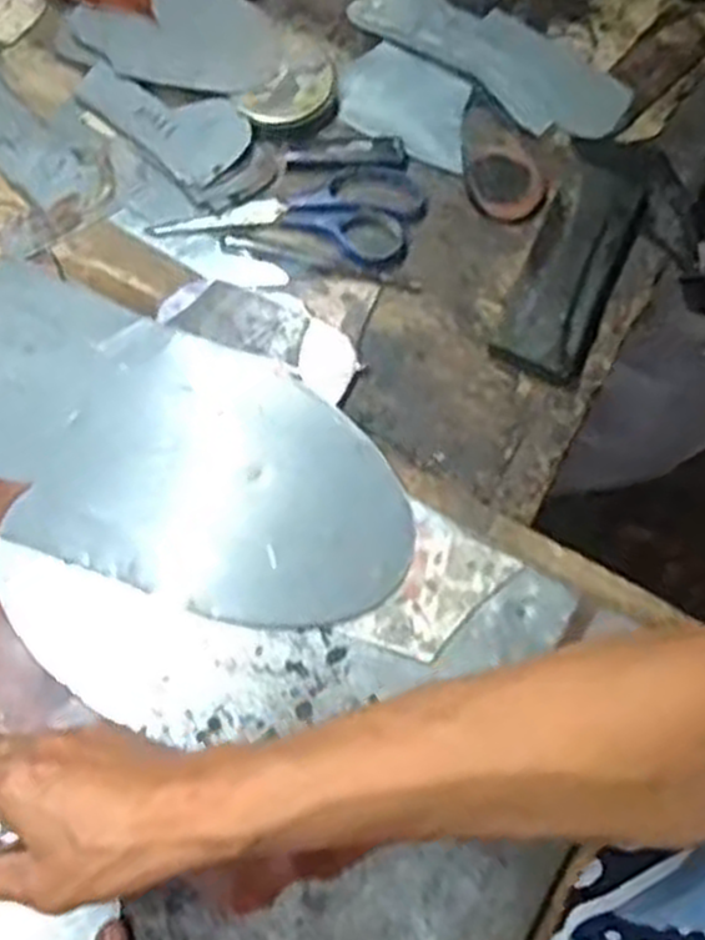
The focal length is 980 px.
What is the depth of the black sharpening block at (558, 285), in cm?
63.5
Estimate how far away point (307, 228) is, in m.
0.650
